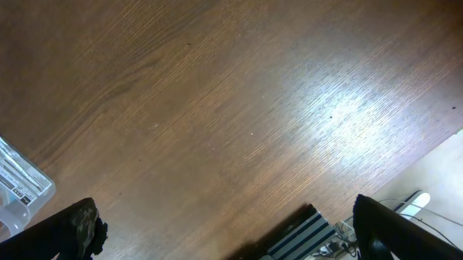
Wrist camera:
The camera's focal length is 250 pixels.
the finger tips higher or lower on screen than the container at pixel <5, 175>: Lower.
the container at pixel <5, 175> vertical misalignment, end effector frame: 4.3 inches down.
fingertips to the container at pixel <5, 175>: 12.6 inches.
